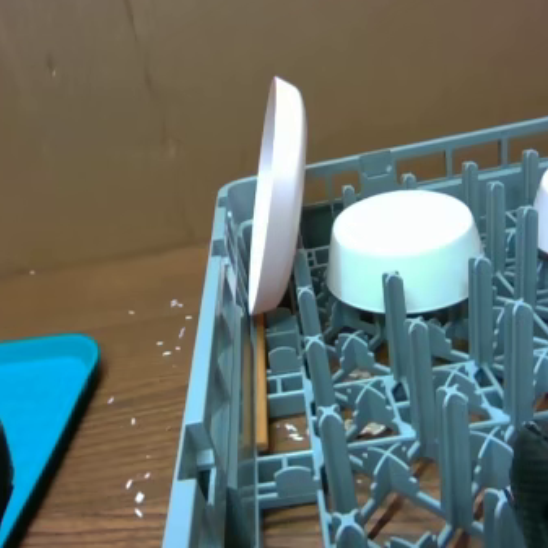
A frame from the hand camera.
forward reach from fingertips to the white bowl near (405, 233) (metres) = 0.257
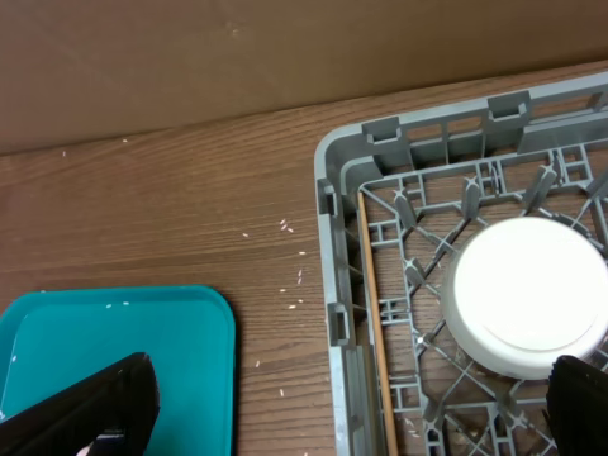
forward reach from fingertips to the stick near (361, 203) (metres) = 0.292
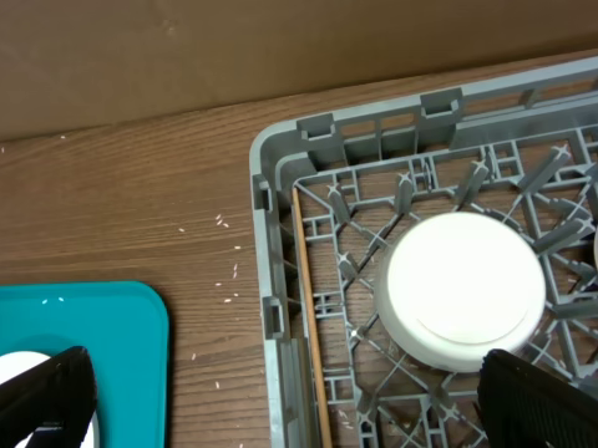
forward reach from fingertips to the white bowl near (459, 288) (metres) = 0.151
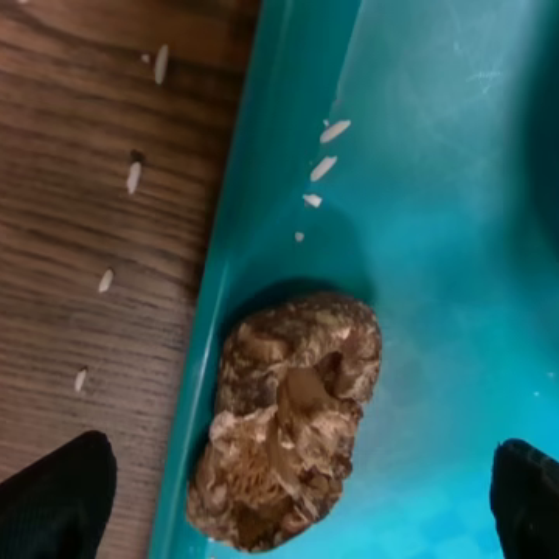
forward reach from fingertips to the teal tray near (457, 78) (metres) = 0.038
